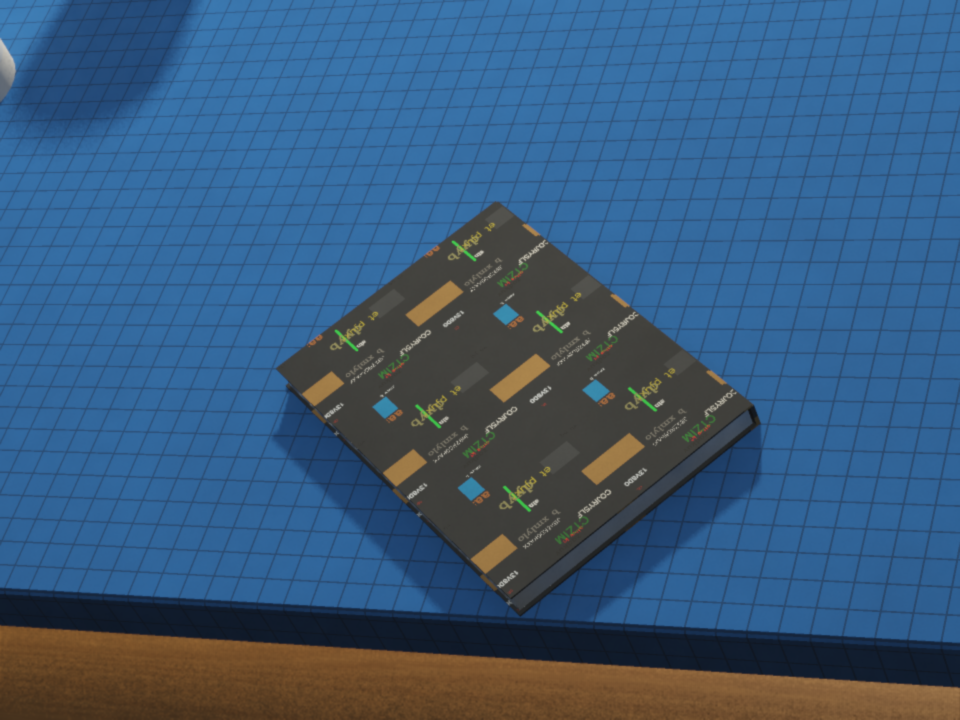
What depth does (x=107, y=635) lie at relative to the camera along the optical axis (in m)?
2.02

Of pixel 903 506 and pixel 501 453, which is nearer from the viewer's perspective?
pixel 903 506

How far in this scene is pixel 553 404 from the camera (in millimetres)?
1062

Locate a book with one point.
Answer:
(516, 404)

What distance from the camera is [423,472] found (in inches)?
41.74

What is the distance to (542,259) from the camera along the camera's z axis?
1.12 metres

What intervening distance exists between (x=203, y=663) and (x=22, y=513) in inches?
33.45

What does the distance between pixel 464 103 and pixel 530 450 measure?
0.24 m

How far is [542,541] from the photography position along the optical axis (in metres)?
1.02

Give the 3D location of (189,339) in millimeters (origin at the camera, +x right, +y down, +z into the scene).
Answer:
(-134, -9, 1177)

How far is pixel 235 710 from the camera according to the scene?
1.93 m

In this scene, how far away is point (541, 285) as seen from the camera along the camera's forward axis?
1.11m

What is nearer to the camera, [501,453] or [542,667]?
[501,453]

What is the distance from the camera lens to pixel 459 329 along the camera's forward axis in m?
1.11

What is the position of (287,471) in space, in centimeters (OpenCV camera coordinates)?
(-8.3, 4.8, 110.3)

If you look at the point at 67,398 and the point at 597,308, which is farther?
the point at 67,398

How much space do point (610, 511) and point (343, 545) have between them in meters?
0.12

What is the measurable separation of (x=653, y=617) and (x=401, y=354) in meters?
0.19
